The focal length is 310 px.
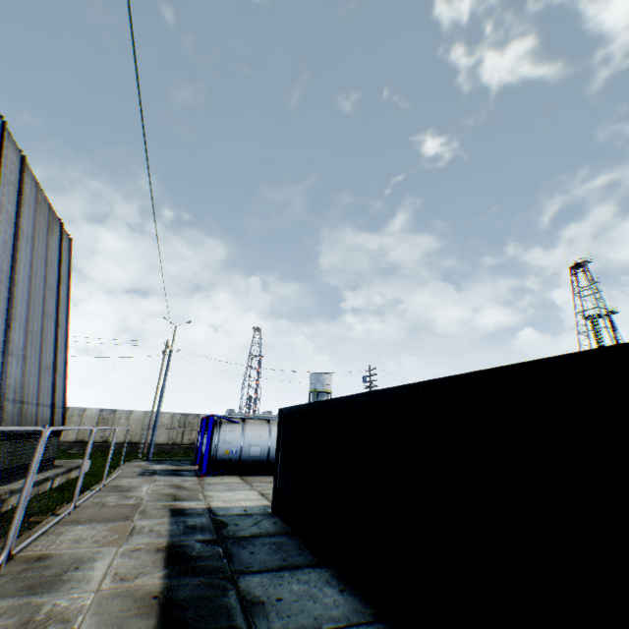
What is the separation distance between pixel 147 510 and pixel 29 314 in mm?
8243

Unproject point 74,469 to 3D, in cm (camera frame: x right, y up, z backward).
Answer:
(-1050, -676, -1374)

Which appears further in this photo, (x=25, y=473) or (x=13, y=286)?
(x=25, y=473)

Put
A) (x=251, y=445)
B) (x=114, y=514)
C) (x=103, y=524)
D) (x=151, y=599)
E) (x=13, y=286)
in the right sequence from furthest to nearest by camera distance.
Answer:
(x=251, y=445)
(x=13, y=286)
(x=114, y=514)
(x=103, y=524)
(x=151, y=599)

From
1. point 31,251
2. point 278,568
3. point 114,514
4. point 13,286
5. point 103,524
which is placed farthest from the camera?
point 31,251

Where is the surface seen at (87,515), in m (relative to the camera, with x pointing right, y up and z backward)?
(-5.98, -5.31, -8.30)

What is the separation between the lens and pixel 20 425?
33.6 feet

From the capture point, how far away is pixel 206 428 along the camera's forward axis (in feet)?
60.0

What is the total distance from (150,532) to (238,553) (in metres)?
2.51

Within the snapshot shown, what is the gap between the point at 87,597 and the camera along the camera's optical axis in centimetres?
440

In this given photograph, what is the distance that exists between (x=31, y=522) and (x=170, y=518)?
11.5 feet

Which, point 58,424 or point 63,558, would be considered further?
point 58,424

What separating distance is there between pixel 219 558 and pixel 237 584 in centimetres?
115

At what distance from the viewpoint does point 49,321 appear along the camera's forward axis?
43.2ft

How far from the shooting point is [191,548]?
6.31 meters

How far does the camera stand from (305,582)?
5.10 m

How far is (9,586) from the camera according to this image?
15.1ft

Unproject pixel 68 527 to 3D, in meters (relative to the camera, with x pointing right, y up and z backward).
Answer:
(-5.72, -4.94, -7.30)

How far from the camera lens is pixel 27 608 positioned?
4066mm

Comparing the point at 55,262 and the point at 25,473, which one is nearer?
the point at 25,473

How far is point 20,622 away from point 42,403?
10750mm

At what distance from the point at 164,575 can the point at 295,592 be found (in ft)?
7.17

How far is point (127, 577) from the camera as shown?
502 centimetres
